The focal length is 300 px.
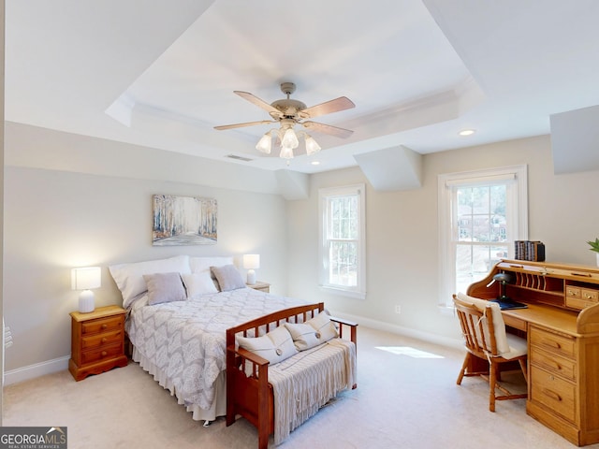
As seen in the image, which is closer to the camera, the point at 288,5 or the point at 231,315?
the point at 288,5

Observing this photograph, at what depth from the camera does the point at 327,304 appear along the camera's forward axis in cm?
511

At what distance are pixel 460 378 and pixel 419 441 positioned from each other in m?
1.01

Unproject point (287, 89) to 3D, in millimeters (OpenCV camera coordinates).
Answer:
(-96, -1113, 2430)

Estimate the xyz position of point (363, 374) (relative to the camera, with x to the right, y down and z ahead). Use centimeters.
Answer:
(67, 156, 307)

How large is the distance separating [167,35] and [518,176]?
3547 mm

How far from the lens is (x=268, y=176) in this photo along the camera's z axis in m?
5.14

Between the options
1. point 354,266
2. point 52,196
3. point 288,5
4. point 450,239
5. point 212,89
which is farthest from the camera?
point 354,266

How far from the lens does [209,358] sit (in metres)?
2.25

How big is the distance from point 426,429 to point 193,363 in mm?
1856

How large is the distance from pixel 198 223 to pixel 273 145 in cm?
163

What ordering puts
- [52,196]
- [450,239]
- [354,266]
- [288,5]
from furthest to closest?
[354,266], [450,239], [52,196], [288,5]

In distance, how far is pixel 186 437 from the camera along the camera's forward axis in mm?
2156

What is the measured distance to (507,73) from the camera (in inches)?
73.3

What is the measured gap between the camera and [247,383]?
218 cm

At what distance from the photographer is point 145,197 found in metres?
3.90

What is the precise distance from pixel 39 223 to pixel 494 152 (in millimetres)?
5041

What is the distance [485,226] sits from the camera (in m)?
3.53

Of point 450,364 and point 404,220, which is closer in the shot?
point 450,364

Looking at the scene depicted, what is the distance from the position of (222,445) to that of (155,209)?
2.94 meters

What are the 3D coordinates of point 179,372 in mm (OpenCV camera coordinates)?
(-982, 1212, 2412)

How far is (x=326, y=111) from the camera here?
2182 mm

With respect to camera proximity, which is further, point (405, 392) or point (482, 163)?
point (482, 163)
